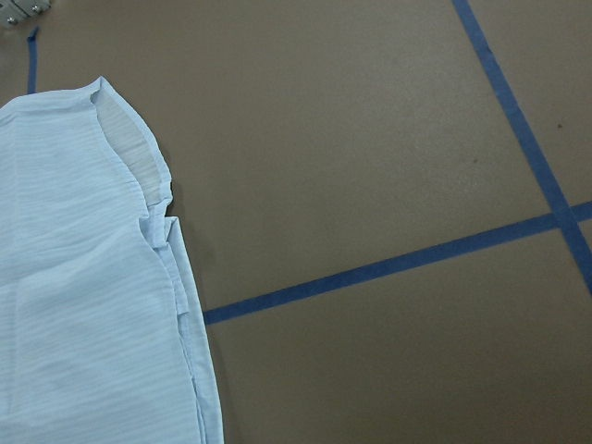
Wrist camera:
| camera range to the spot at pixel <498, 55> | 11.7 in |
| estimated 3D distance, the spot at pixel <378, 286> to the spot at pixel <520, 52> | 7.4 in |
| 3D dist the spot at pixel <267, 179> to the spot at pixel <148, 277> | 4.5 in |
| the spot at pixel <186, 56> depth (from camera) | 15.2 in |
